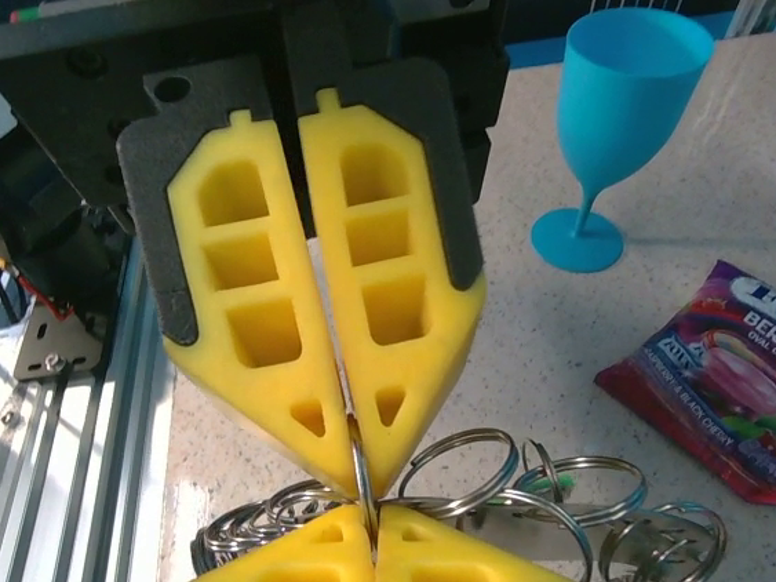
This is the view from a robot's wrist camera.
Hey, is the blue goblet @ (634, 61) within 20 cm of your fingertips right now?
nope
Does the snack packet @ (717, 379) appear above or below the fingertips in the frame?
above
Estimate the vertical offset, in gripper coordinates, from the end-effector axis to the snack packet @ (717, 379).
10.2 cm down
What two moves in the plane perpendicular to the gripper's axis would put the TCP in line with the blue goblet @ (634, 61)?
17.5 cm right, then 7.9 cm up
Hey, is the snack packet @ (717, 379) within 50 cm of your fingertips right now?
yep
